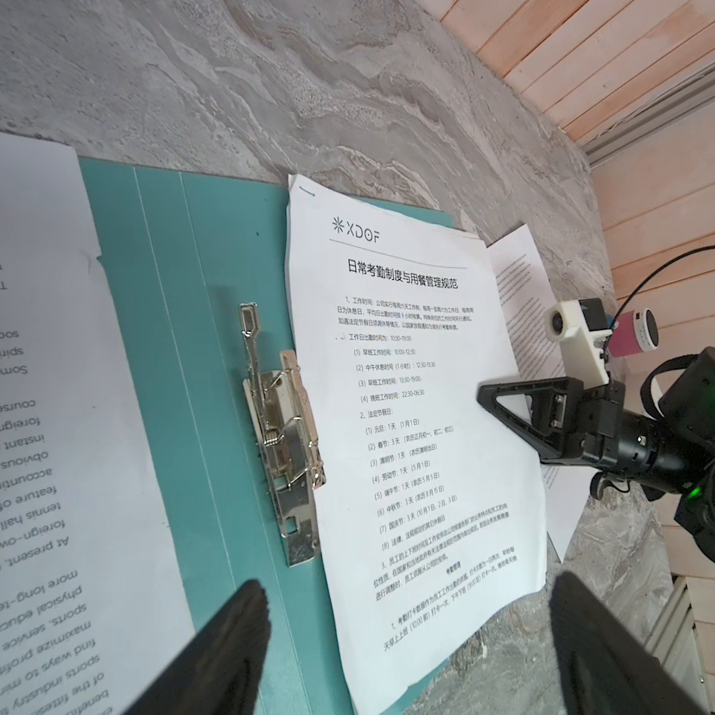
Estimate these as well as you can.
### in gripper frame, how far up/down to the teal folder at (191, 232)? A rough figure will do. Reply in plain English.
You'd move 5 cm up.

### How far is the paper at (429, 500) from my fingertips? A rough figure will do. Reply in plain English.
The paper at (429, 500) is 20 cm away.

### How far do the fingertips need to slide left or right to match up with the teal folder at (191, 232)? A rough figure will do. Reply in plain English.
From here, 11 cm left.

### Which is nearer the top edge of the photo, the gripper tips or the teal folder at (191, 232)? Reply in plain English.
The teal folder at (191, 232) is nearer the top of the photo than the gripper tips.

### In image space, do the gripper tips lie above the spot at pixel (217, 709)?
Yes.

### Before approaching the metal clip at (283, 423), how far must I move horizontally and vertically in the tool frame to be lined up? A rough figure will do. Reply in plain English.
Move the gripper 7 cm left and 3 cm down.

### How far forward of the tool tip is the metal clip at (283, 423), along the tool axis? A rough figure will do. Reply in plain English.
12 cm or so.

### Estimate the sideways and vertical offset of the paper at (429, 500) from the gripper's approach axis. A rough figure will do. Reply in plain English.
To center the paper at (429, 500) on the tool axis, the gripper moves 2 cm right and 12 cm down.

